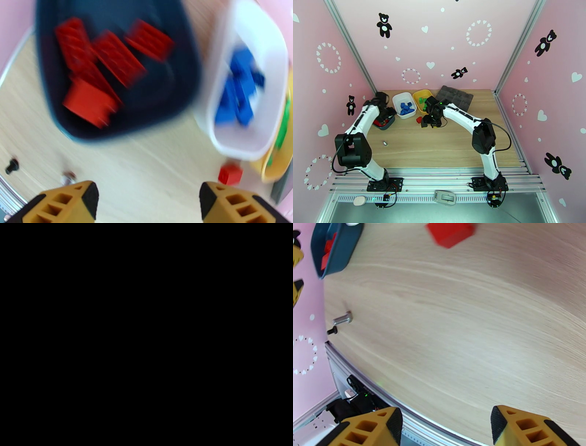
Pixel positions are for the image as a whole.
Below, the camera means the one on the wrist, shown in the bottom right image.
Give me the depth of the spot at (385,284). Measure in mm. 230 mm
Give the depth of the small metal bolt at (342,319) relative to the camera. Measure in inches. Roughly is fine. 11 in
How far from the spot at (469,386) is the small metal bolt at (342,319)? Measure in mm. 296 mm
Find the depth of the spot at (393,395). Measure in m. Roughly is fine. 0.33 m
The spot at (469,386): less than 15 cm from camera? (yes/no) no
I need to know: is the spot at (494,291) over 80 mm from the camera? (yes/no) yes
